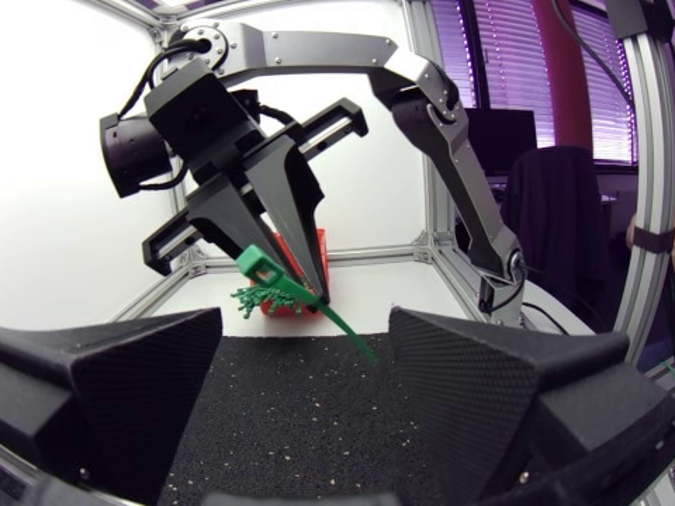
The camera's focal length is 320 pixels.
the spot at (93, 449) depth:
3.7 cm
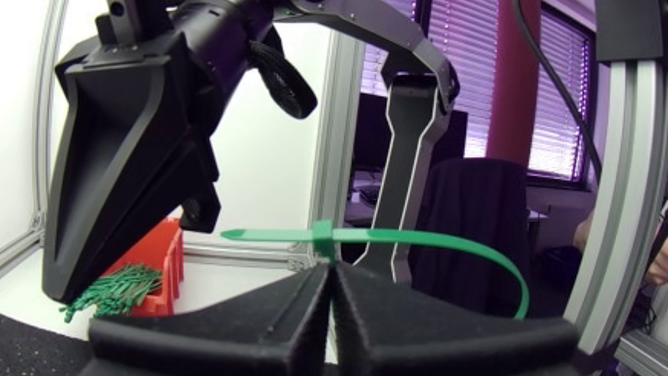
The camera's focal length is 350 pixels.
the spot at (48, 161) depth:
64.2 cm
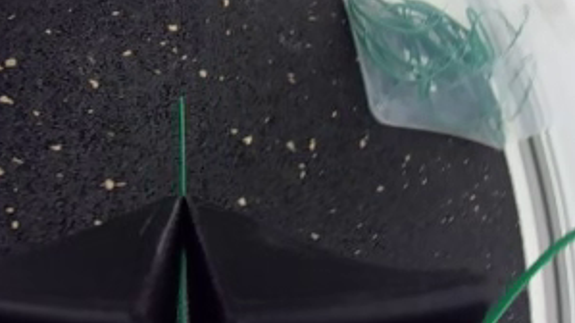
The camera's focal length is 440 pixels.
the spot at (258, 2) depth:
31.5 cm
